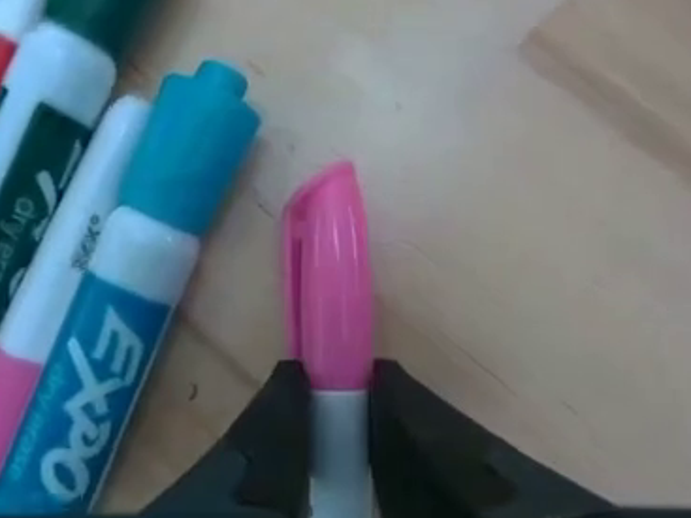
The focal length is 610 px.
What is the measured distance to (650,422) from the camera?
11.1 centimetres

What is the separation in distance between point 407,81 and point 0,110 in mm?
72

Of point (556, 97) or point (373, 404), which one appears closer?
point (373, 404)

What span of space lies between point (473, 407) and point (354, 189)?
4.4 cm

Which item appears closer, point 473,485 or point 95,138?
point 473,485

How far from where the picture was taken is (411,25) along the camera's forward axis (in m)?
0.115

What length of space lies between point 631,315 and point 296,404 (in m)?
0.063

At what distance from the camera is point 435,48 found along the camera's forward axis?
115 millimetres

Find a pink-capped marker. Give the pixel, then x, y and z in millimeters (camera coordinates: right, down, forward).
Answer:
(328, 259), at (-3, 0, 103)

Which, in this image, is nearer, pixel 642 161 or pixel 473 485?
pixel 473 485

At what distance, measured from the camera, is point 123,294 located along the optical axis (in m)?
0.098

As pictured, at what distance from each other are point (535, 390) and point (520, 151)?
43 millimetres

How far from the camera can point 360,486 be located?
0.102m

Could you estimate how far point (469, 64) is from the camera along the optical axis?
11.4 cm

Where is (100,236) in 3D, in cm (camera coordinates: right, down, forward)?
(-4.3, -0.4, 10.3)

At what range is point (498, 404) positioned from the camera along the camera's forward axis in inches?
4.38

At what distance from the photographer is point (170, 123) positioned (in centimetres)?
10.0

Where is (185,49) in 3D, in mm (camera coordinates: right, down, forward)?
(-31, -40, 115)
